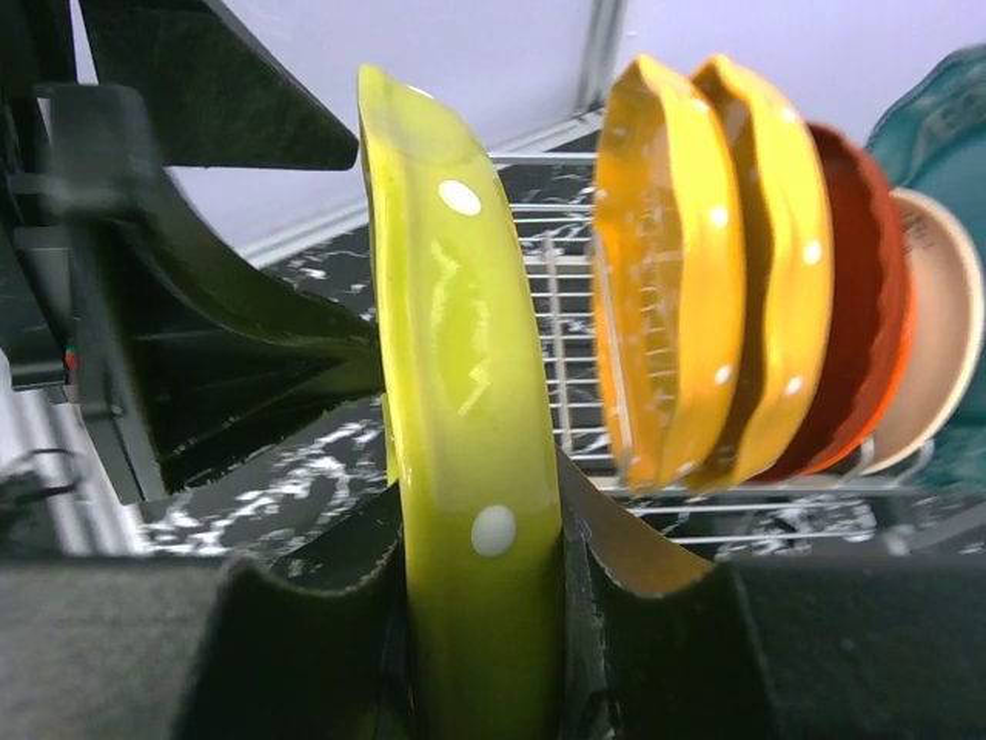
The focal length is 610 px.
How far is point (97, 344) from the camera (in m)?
0.11
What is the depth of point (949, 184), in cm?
29.6
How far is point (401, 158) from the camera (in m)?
0.10
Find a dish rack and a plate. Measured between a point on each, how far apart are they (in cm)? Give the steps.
Dish rack: at (837, 509), depth ≈ 51.7 cm
Plate: at (470, 432), depth ≈ 8.6 cm
Difference in the image plane ≈ 31.5 cm
Depth difference = 51.7 − 8.6 = 43.1 cm
Straight-line distance = √(difference in the image plane² + depth difference²) = √(31.5² + 43.1²) = 53.4 cm
